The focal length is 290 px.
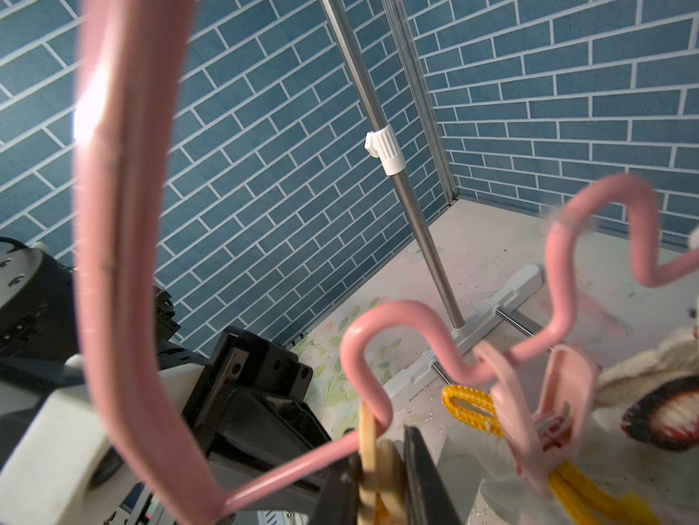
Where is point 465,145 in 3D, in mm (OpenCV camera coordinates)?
(328, -305, 812)

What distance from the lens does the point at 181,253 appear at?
70.0 centimetres

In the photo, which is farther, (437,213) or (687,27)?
(437,213)

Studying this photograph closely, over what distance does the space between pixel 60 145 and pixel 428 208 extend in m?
0.867

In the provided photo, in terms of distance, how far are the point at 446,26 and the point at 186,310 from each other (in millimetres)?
851

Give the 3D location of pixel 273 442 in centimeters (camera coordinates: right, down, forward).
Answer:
(-3.6, 8.2, 14.4)

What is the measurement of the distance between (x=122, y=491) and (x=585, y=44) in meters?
0.690

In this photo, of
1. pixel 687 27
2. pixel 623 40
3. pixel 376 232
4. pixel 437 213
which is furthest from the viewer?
pixel 437 213

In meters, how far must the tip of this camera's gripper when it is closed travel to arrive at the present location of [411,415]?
0.475

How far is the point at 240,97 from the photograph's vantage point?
656 mm

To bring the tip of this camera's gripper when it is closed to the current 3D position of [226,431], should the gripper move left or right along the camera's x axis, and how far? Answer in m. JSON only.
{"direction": "left", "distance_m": 0.068}

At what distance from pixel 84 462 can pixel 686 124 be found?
68.8 cm

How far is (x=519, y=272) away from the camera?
1.837 ft

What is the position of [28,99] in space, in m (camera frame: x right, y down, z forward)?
(-0.520, -0.247, 0.536)

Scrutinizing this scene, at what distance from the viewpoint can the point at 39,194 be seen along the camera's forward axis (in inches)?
22.78

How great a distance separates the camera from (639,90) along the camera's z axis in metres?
0.423

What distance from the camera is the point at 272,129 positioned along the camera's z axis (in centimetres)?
70.0

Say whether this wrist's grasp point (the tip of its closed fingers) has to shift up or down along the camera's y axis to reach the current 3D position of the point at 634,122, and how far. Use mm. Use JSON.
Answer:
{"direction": "up", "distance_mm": 268}

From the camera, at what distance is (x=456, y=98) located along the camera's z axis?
2.406 ft

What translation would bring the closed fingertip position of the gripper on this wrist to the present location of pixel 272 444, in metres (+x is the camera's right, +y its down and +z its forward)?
(-0.046, 0.029, 0.051)

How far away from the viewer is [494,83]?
62.3cm

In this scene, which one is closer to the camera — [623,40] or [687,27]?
[687,27]

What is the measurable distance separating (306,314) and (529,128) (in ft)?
2.356

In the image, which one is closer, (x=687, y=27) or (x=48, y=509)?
(x=48, y=509)

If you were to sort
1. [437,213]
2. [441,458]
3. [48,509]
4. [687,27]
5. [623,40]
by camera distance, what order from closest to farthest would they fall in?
[48,509] < [441,458] < [687,27] < [623,40] < [437,213]

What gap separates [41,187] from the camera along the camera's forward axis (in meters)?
0.576

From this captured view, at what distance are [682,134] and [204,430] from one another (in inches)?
26.70
